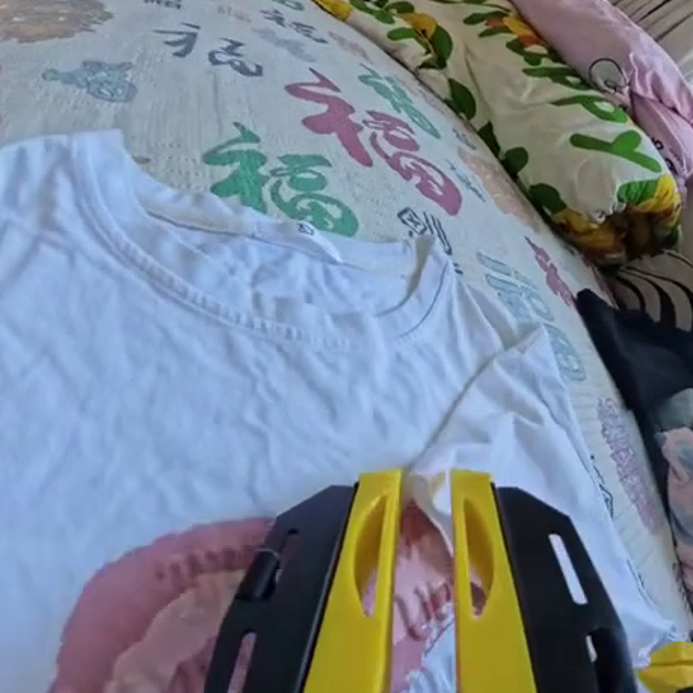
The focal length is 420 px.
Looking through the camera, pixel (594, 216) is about 31.6 inches away.
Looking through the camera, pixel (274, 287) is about 9.8 inches away.
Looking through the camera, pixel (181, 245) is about 9.1 inches away.
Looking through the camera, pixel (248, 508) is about 6.6 inches away.
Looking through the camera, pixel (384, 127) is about 21.3 inches away.
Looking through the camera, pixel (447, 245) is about 16.9 inches away.
